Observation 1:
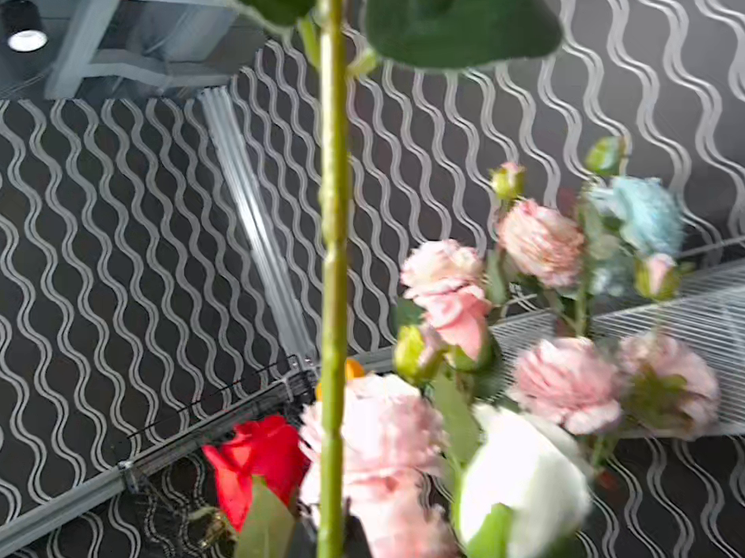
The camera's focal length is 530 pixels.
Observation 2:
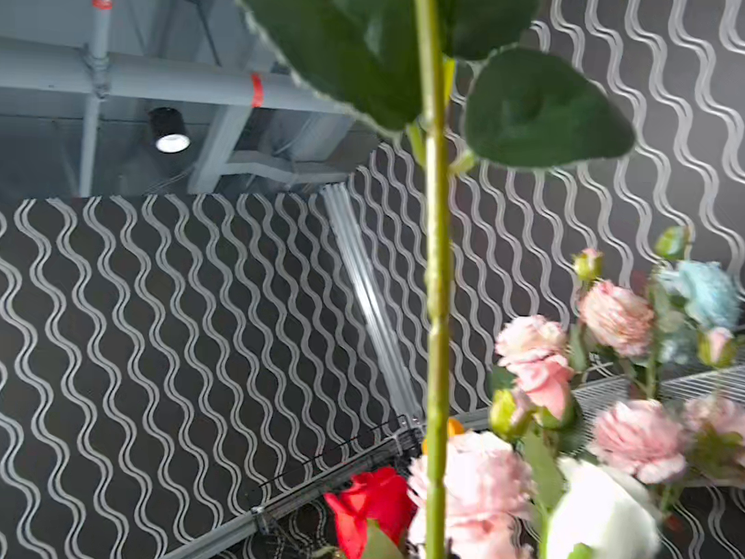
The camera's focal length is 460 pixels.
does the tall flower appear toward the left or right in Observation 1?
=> right
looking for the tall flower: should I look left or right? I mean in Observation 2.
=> right
